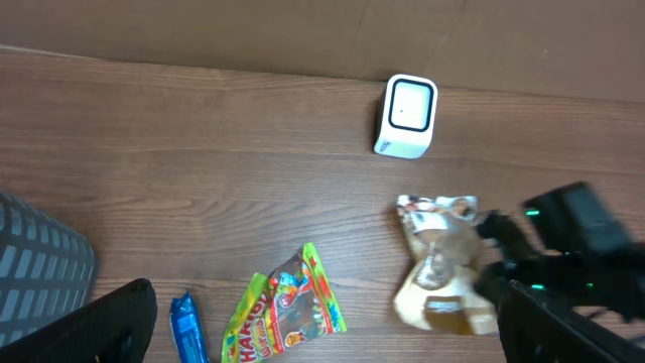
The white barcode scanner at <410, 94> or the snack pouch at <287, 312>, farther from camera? Farther: the white barcode scanner
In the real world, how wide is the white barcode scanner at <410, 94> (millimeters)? Roughly 93 mm.
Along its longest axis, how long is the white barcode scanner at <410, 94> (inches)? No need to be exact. I'd say 5 in.
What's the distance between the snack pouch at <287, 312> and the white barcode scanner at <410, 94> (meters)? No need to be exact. They're about 0.39 m apart.
